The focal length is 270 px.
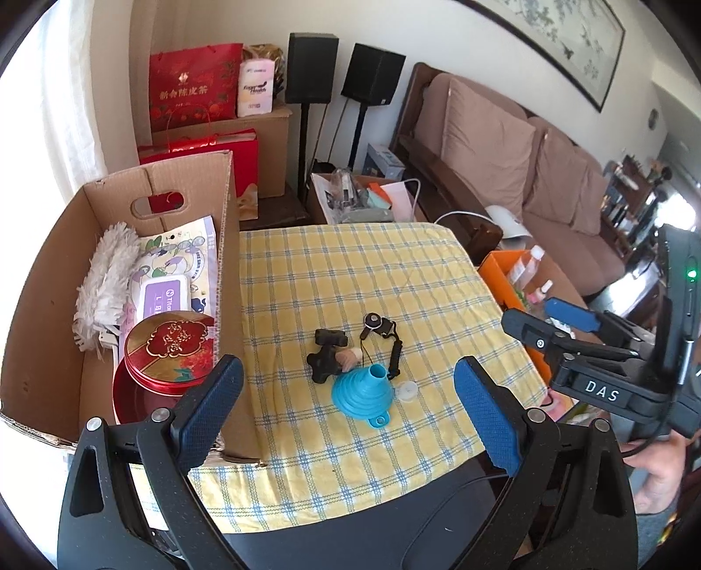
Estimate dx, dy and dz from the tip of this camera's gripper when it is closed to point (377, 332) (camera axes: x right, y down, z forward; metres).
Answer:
(0.037, 0.029, 0.210)

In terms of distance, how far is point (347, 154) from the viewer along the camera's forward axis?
1.09 metres

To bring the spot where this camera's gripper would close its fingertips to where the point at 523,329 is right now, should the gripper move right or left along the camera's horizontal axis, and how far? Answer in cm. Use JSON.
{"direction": "right", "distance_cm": 11.5}

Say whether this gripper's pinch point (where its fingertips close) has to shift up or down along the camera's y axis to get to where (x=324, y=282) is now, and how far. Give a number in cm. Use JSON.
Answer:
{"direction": "up", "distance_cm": 3.5}

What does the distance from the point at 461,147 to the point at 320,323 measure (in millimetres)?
889

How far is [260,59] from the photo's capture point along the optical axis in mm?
490

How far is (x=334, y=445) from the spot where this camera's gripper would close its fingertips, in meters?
0.17

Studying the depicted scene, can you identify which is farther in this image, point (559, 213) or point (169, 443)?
point (559, 213)

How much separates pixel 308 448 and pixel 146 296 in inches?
10.17

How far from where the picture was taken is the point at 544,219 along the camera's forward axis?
3.978 feet

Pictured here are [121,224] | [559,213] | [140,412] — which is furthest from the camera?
[559,213]

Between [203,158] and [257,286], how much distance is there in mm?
191

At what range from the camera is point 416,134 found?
3.319 feet

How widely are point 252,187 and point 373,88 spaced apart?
54.3 cm

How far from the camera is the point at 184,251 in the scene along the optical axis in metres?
0.34

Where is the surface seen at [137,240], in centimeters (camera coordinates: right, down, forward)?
(-31.8, -6.3, 31.4)

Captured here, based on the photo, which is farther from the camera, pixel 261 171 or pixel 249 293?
pixel 261 171

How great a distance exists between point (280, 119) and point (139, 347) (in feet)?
2.11

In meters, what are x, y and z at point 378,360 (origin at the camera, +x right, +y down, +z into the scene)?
(0.037, 0.094, 0.315)

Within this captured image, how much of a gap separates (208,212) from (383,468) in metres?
0.41

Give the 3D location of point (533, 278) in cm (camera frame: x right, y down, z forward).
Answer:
(49.2, -1.0, 59.4)

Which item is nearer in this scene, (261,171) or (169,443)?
(169,443)

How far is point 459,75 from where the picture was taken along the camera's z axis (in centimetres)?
89.0

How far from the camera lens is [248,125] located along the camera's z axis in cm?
57.3

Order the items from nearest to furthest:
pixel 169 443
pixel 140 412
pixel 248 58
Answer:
pixel 169 443 → pixel 140 412 → pixel 248 58

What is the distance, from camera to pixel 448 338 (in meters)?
0.35

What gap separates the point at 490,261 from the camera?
19.61 inches
